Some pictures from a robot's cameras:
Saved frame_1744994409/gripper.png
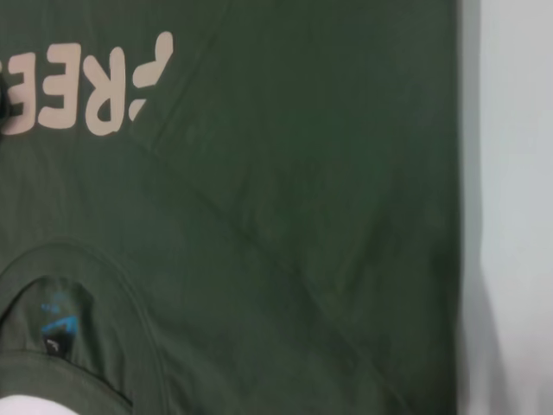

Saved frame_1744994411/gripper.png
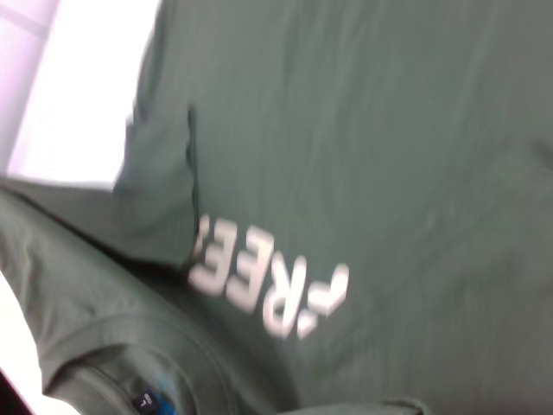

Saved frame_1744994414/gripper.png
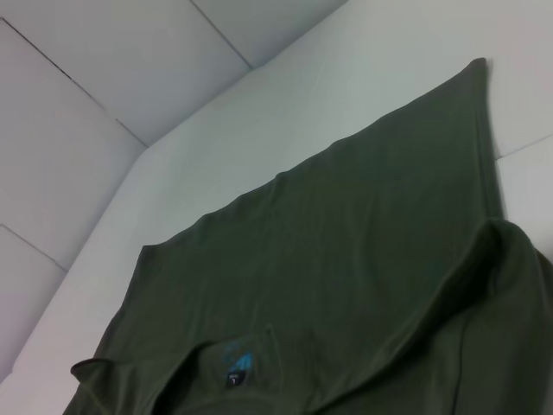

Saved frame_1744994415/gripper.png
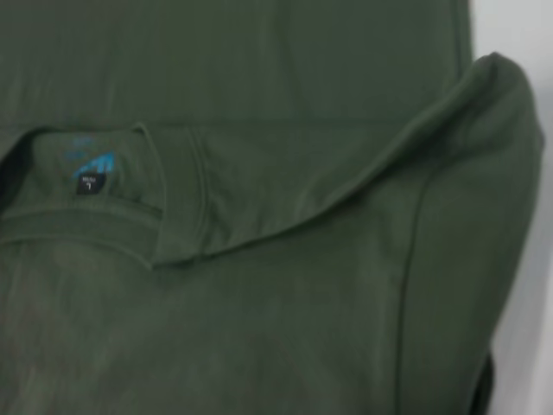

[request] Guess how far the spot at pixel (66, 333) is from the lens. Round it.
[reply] 12in or so.
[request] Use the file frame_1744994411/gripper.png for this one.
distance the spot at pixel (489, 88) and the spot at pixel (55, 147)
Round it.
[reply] Close to 23in.
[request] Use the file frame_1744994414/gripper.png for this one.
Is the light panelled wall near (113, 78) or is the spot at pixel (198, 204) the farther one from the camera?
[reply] The more distant is the light panelled wall near (113, 78).
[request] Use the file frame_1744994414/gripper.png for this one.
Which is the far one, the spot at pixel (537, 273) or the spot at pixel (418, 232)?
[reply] That would be the spot at pixel (418, 232).
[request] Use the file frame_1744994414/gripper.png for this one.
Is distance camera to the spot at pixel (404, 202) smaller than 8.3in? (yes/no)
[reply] no
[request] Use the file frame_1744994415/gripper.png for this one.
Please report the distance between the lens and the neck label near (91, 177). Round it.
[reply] Looks like 13in.
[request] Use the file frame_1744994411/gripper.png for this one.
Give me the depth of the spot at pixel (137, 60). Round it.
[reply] It's 24in away.
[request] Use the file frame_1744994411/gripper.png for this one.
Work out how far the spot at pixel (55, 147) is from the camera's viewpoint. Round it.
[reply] Depth: 28in.
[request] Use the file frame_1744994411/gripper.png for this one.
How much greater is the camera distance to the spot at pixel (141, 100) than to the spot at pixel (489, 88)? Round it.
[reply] Around 10in deeper.
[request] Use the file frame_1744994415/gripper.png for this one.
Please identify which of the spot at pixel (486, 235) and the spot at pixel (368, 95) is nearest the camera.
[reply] The spot at pixel (486, 235) sits closer.
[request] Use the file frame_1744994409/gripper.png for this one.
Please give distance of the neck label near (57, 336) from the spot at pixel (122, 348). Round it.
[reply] Approximately 2in.
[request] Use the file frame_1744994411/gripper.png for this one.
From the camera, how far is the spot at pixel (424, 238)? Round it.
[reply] 12in.
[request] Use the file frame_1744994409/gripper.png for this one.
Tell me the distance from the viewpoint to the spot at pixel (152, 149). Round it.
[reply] It's roughly 11in from the lens.
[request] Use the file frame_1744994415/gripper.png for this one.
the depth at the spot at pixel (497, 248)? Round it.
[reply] Roughly 9in from the viewpoint.
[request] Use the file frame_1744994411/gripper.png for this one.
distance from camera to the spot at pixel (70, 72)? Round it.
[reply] 28in.
